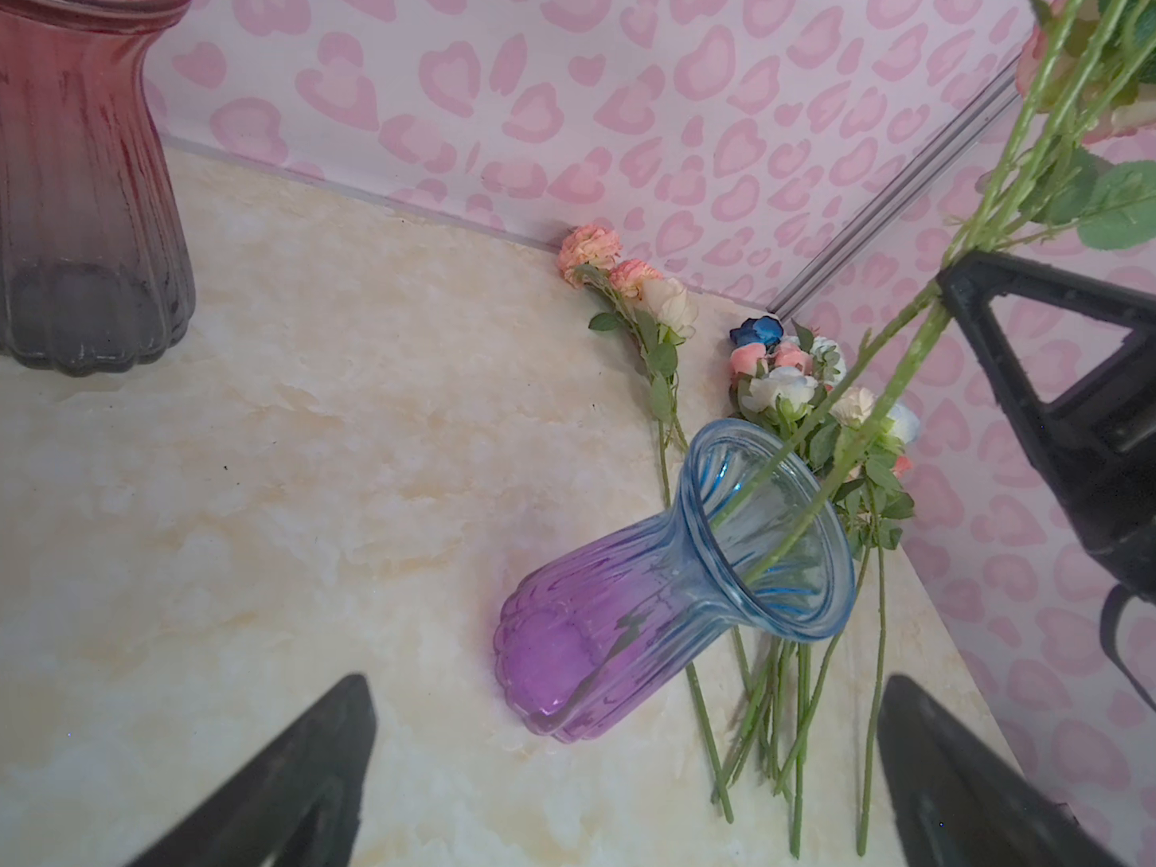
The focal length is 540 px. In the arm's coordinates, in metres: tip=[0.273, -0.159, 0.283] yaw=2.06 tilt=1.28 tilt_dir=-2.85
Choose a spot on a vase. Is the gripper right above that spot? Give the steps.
Vase: pixel (70, 286)
Going straight down, the gripper lands at: (310, 861)
Offset right in the picture ~ -0.206 m
Offset up in the picture ~ 0.209 m
Picture right, in the arm's axes = (cos(yaw), sin(yaw)) = (cos(2.06), sin(2.06)) = (-0.470, 0.883)
Picture up, in the arm's axes = (-sin(yaw), cos(yaw)) = (-0.883, -0.470)
Move = offset right * picture right + offset up * picture up = -0.206 * (-0.470, 0.883) + 0.209 * (-0.883, -0.470) = (-0.088, -0.280) m
New position = tip + move = (0.273, -0.159) + (-0.088, -0.280) = (0.185, -0.439) m
Length of the move = sqrt((-0.088)**2 + (-0.280)**2) = 0.294 m
Lined up (within 0.02 m)? 0.294 >= 0.02, so no
